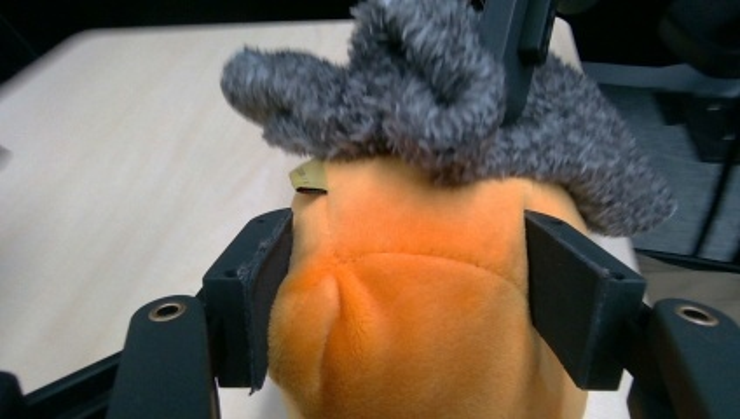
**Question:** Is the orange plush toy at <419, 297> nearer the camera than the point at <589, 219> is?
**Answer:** yes

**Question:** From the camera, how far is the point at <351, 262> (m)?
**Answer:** 0.099 m

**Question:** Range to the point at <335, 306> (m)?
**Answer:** 0.085 m

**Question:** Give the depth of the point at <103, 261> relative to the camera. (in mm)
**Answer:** 246 mm

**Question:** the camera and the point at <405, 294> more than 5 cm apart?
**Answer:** yes

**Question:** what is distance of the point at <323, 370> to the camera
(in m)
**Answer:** 0.081 m

